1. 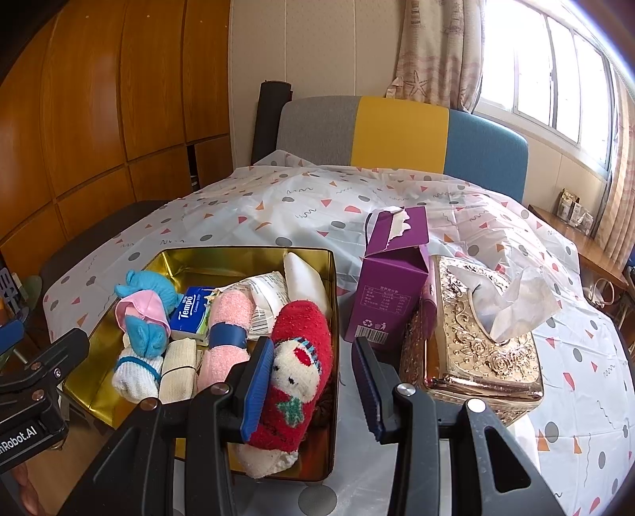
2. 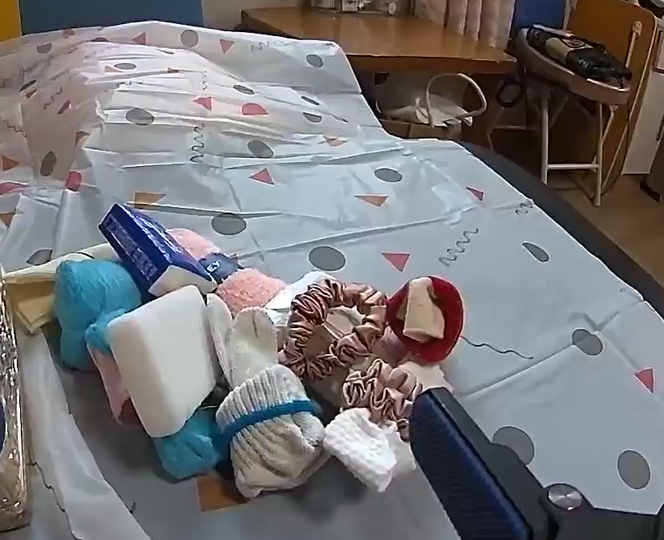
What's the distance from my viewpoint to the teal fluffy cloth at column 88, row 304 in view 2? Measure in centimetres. 25.7 cm.
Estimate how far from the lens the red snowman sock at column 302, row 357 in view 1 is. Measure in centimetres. 11.5 cm.
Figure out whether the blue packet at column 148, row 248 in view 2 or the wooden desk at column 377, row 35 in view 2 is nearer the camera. The blue packet.
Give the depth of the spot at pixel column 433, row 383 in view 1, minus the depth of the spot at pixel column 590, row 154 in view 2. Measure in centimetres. -160.9 cm.
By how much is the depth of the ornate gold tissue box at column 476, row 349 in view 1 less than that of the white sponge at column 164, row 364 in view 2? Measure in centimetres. 6.8 cm.
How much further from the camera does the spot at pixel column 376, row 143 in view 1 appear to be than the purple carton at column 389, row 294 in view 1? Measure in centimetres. 63.3 cm.
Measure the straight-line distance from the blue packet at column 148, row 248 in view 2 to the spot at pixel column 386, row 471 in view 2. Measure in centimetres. 18.8 cm.
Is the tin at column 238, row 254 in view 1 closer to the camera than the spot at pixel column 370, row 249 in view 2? Yes.
